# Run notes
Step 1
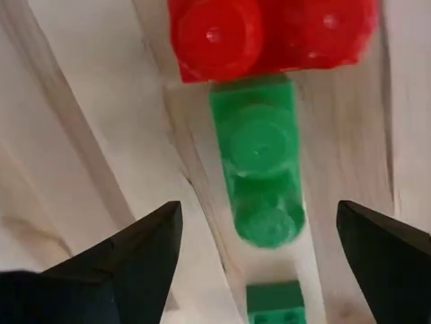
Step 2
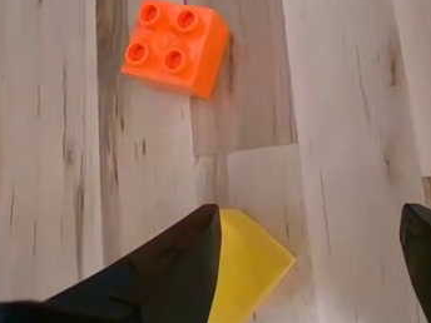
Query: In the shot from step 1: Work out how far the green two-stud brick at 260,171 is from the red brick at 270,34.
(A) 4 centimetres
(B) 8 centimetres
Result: (A) 4 centimetres
